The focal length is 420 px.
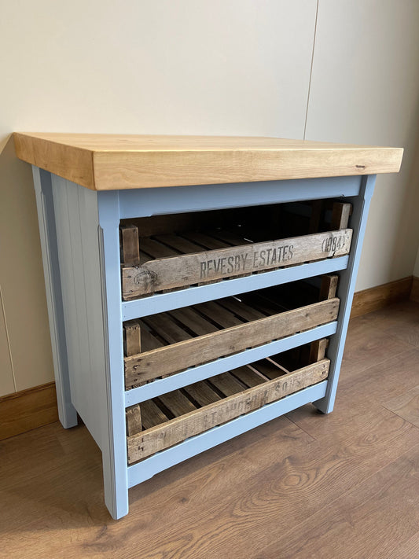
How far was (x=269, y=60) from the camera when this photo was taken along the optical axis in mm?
1469

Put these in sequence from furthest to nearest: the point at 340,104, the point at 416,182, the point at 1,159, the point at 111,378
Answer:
the point at 416,182 → the point at 340,104 → the point at 1,159 → the point at 111,378

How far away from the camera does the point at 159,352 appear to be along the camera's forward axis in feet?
3.14

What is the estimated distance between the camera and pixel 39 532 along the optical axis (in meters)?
1.02

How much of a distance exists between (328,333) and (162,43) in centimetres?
102

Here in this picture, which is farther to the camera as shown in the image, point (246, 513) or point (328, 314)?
point (328, 314)

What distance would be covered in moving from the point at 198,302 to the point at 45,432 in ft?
2.49

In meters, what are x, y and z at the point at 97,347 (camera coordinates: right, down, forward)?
(-0.25, 0.15, 0.95)

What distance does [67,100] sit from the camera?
1128 mm

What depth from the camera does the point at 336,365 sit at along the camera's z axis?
1.39m

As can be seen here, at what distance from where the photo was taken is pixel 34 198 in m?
1.17

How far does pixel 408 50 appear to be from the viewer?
1886mm

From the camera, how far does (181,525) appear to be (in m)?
1.05

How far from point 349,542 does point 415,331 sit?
1407 millimetres

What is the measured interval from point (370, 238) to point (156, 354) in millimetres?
1601

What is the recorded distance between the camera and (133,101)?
48.3 inches

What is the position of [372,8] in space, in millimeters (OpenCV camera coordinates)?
(655, -1091, 1675)

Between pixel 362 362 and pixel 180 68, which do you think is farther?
pixel 362 362

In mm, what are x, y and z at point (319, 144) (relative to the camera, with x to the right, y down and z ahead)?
(315, -387, 1192)

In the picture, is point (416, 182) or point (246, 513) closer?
point (246, 513)

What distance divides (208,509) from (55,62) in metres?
1.24

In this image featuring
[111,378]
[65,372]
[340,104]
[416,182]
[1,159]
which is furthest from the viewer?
[416,182]

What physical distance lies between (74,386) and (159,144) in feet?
2.55
